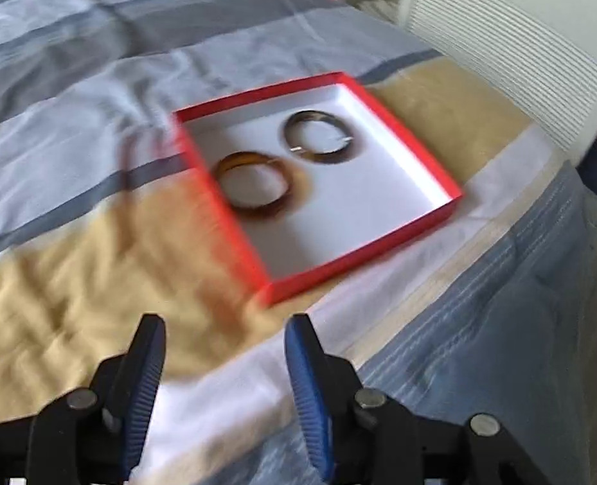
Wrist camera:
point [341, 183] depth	379 millimetres.
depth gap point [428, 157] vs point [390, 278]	53 millimetres.
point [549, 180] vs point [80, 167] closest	Point [80, 167].
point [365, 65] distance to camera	498 millimetres.
